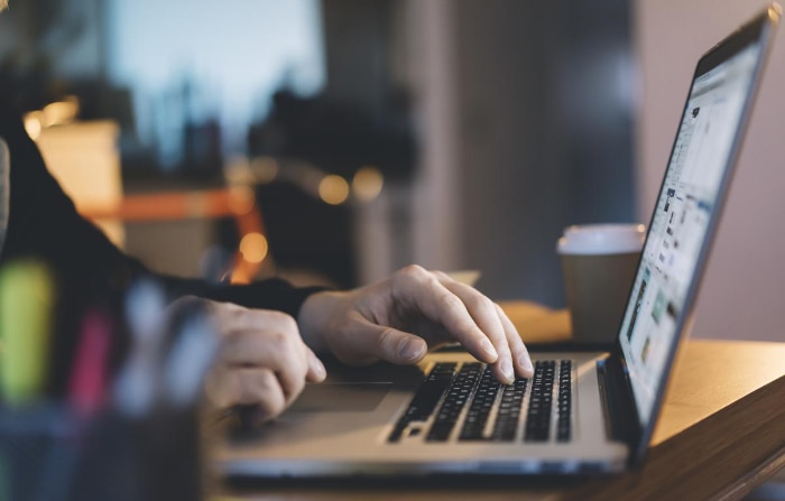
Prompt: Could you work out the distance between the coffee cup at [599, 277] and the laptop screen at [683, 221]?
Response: My estimate is 0.306 metres.

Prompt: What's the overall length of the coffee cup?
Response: It's about 0.103 metres long.

